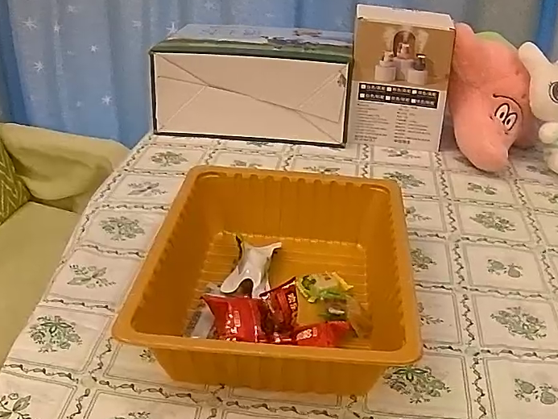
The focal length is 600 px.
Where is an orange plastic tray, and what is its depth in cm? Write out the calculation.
Pixel: (167, 263)
Edge pixels: (138, 272), (415, 290)
Apparent size = sqrt((415 - 138)**2 + (290 - 272)**2) = 278 px
Physical size ~ 21.5 cm
Distance from the camera = focal length * physical size / apparent size = 600 * 21.5 / 278 = 46.4 cm
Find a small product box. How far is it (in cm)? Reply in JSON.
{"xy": [403, 77], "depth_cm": 76.7}
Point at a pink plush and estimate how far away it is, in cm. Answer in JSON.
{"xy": [489, 105], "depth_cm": 78.0}
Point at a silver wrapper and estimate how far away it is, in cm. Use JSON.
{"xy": [254, 264], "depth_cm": 54.0}
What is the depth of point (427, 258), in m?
0.608
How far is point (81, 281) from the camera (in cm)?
54.1
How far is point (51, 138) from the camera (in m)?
1.247
